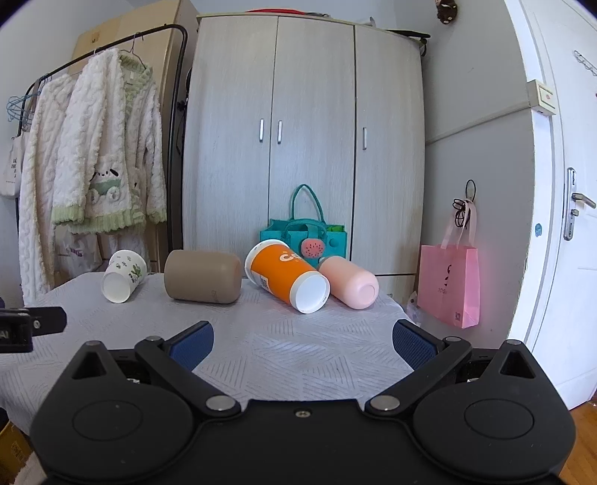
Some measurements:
Scanning the image from right to left, is the tan cup at pixel (203, 275) passed before the pink cup at pixel (350, 282)? Answer: no
Should a gripper that must stay clear of the pink cup at pixel (350, 282) avoid moving right from the tan cup at pixel (203, 275), as seen by the camera? Answer: yes
